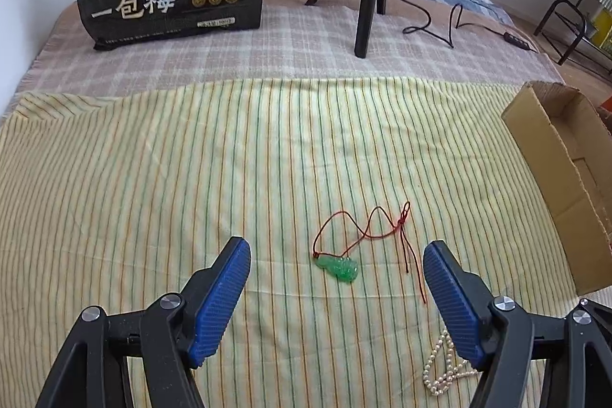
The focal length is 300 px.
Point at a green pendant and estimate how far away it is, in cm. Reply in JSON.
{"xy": [345, 269], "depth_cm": 19.8}
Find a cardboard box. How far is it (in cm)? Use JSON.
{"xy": [586, 161], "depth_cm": 32.7}
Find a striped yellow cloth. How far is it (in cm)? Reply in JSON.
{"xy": [92, 200], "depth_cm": 17.6}
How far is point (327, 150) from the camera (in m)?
0.250
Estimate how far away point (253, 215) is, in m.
0.206
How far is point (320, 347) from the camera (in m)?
0.167
